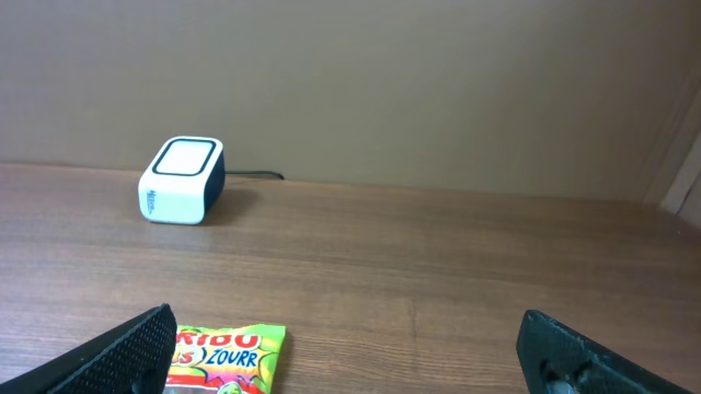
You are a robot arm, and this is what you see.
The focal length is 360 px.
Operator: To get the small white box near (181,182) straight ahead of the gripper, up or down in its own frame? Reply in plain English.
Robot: You'd move down.
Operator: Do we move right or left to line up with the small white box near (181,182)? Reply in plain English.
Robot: My answer: left.
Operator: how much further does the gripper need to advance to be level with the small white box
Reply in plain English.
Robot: Roughly 14.2 inches ahead of the tips.
